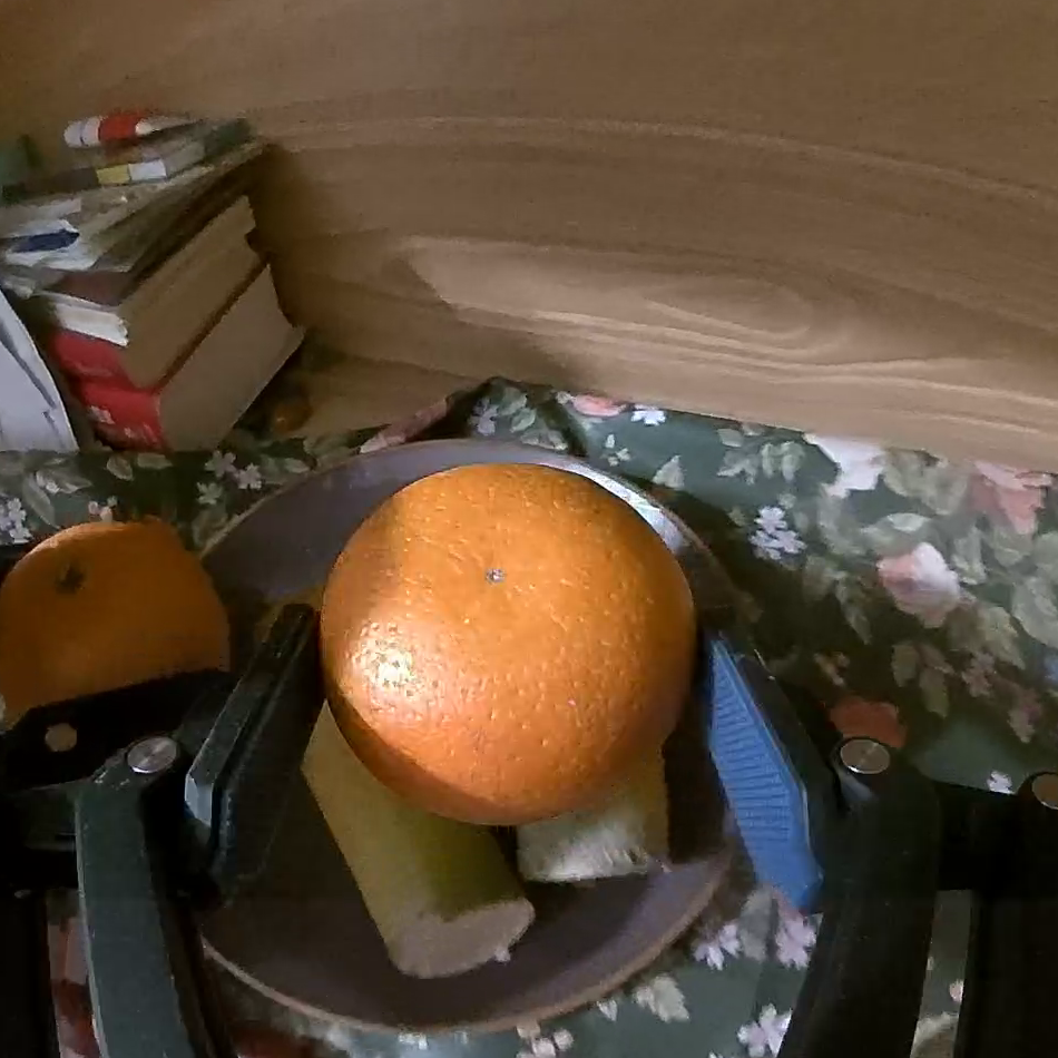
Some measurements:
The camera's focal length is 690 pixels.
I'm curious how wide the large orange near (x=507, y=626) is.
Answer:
Best guess: 5.8 cm.
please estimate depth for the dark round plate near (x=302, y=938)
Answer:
I'd say 14.5 cm.
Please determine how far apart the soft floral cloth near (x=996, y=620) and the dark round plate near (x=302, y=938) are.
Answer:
Approximately 25.1 cm.
